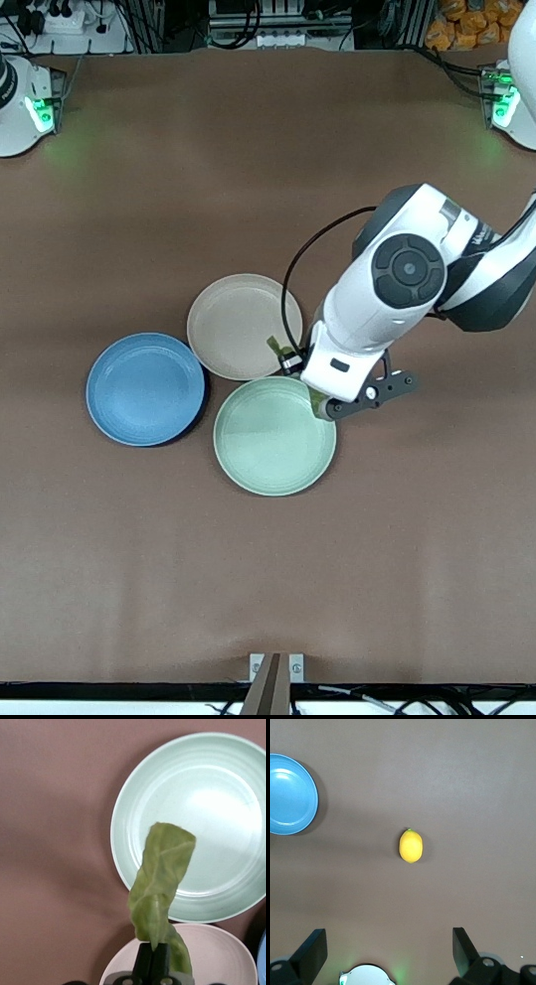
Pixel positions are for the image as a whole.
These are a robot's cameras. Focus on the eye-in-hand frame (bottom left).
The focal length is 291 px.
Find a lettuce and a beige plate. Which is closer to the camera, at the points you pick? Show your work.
Lettuce: pixel (159, 882), depth ≈ 14.1 cm
Beige plate: pixel (230, 956), depth ≈ 36.6 cm
Depths: 14.1 < 36.6
Answer: lettuce
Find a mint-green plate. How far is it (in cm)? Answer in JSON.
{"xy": [208, 819], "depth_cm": 31.5}
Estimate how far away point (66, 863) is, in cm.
30.7
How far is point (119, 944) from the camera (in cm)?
34.4
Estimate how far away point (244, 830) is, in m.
0.324
